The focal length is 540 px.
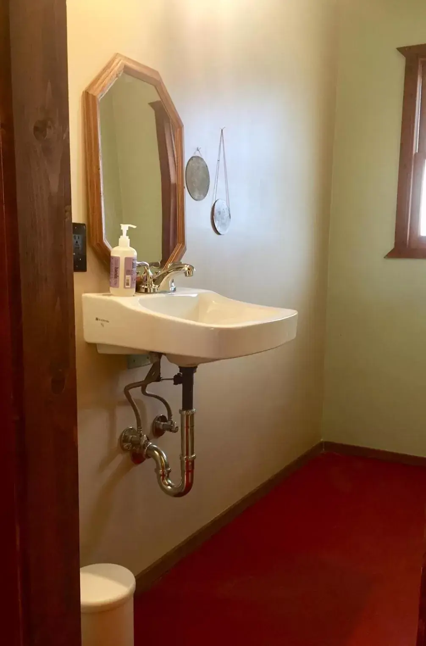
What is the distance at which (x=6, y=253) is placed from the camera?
0.77 m

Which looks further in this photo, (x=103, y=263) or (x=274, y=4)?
(x=274, y=4)

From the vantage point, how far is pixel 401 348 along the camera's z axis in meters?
2.93

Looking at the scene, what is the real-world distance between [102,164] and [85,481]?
89 cm

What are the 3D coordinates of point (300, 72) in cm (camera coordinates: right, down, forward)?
(41, -117, 254)

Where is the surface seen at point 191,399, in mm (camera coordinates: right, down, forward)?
(-66, 236, 1668)

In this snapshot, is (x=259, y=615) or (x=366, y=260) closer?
(x=259, y=615)

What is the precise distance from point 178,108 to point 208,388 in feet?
3.29

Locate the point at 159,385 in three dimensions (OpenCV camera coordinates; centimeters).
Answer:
(-18, 21, 185)

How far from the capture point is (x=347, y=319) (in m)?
3.04

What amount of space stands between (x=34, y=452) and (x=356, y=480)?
223 centimetres

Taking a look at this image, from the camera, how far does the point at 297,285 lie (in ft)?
8.98

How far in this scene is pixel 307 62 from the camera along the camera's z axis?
2594mm

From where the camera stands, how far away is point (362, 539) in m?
2.20

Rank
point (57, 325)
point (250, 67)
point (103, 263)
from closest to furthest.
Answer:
point (57, 325), point (103, 263), point (250, 67)

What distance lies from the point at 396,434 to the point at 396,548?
0.94 meters

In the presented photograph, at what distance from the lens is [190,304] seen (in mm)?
1705

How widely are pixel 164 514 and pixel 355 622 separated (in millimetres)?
703

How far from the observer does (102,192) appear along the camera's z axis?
4.91 ft

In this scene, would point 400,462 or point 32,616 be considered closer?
point 32,616

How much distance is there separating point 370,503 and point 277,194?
1.48 meters

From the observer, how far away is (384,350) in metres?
2.97

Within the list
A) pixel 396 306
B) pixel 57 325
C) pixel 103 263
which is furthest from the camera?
pixel 396 306
